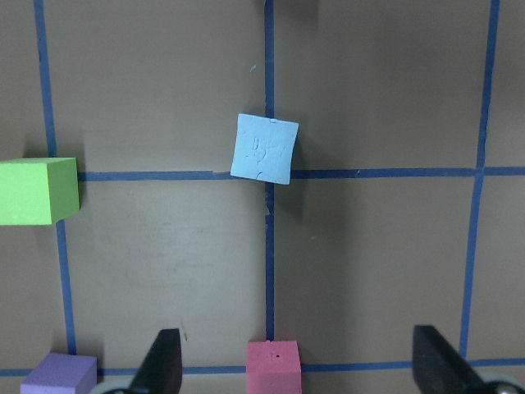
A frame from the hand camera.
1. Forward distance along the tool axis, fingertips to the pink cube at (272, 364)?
24.5 centimeters.
